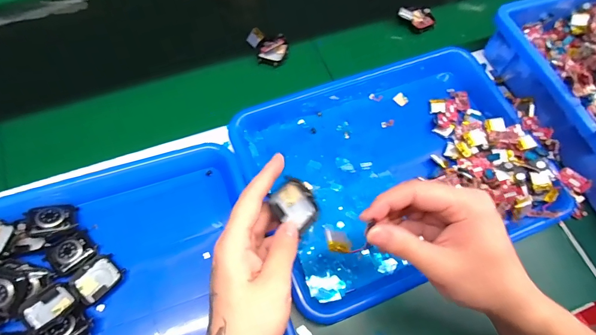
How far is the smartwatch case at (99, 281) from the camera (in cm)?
33.5
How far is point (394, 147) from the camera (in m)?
0.377
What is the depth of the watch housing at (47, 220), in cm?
35.0
